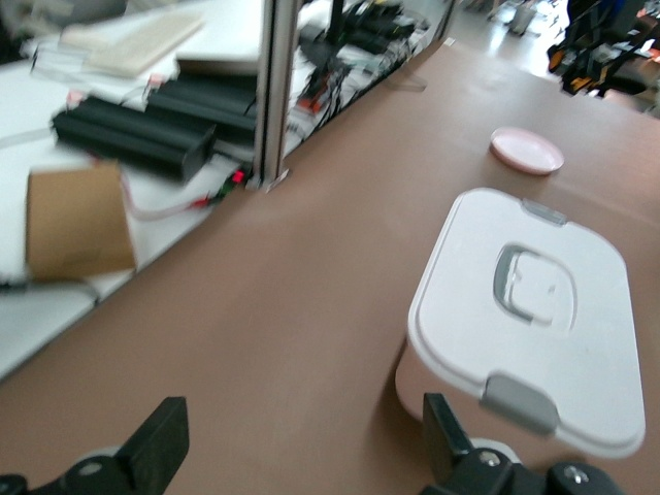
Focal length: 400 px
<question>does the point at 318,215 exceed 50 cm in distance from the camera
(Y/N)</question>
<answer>Y</answer>
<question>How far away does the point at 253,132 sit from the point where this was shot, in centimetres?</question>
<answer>74.1</answer>
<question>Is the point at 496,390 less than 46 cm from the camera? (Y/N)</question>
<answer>Y</answer>
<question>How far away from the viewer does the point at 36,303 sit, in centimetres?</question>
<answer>48.3</answer>
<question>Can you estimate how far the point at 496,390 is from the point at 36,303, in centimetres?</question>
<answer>52.6</answer>
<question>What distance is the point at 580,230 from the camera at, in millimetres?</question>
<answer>550</answer>
